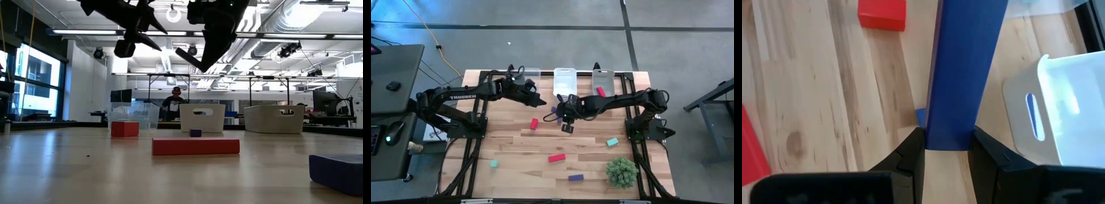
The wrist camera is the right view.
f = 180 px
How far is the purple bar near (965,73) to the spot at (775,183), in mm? 70 millimeters.
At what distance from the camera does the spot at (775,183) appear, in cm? 3.5 centimeters.
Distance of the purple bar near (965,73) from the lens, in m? 0.080 meters.
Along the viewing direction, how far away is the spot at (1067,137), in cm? 28.9 centimeters.
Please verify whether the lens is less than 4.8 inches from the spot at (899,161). Yes.
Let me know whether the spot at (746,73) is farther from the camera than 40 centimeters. No.
